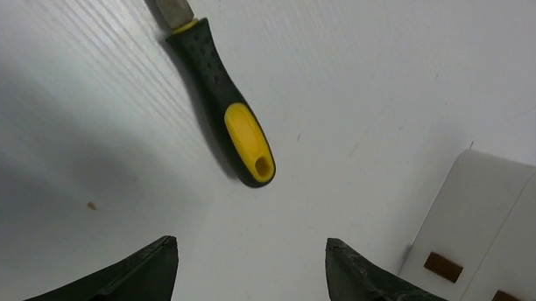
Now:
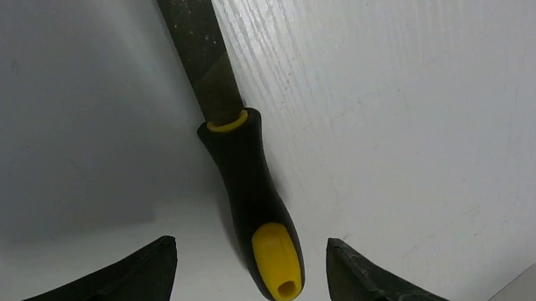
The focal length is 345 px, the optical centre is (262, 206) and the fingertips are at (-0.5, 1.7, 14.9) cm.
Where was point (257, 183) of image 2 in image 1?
[216, 72]
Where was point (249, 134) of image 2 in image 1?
[202, 32]
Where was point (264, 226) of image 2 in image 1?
[230, 106]
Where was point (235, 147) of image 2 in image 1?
[194, 42]
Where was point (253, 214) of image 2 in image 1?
[220, 98]
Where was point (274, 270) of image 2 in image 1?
[247, 145]
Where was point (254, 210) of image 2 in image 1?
[220, 94]
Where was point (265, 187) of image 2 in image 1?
[223, 76]
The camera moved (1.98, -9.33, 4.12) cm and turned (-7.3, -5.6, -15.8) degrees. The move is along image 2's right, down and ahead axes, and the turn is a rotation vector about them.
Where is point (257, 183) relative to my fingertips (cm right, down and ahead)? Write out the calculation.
Match in image 1: (216, 72)
Lens distortion: small
Corrected for the turn = (216, 72) rotated by (7.3, 5.6, 15.8) degrees = (294, 16)
Shift in y = 16 - 183 = -167 px
Pixels from centre = 16 - 206 = -190 px
Depth = (focal length * move down - pixels from centre * move ahead) / shift = (345 * (-9.33) - (-190) * 4.12) / (-167) = (-3218.85 - (-782.8)) / (-167) = -2436.05 / (-167) = 14.6 cm
Right of the camera = (x - centre x) * depth / focal length = (257 - 262) * 14.6 / 345 = -0.2 cm
Down from the camera = (y - centre y) * depth / focal length = (183 - 206) * 14.6 / 345 = -1.0 cm
Offset = (right, down, depth) - fingertips = (-0.2, -1.0, 14.6) - (-0.5, 1.7, 14.9) = (0.3, -2.7, -0.3) cm
Between the fingers? no
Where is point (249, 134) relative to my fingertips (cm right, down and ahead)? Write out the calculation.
Match in image 1: (202, 32)
Lens distortion: small
Corrected for the turn = (202, 32) rotated by (7.3, 5.6, 15.8) degrees = (292, -32)
Shift in y = -32 - 134 = -166 px
Pixels from centre = -32 - 206 = -238 px
Depth = (focal length * move down - pixels from centre * move ahead) / shift = (345 * (-9.33) - (-238) * 4.12) / (-166) = (-3218.85 - (-980.56)) / (-166) = -2238.29 / (-166) = 13.5 cm
Right of the camera = (x - centre x) * depth / focal length = (249 - 262) * 13.5 / 345 = -0.5 cm
Down from the camera = (y - centre y) * depth / focal length = (134 - 206) * 13.5 / 345 = -2.8 cm
Offset = (right, down, depth) - fingertips = (-0.5, -2.8, 13.5) - (-0.5, 1.7, 14.9) = (0.0, -4.5, -1.4) cm
Between the fingers? no
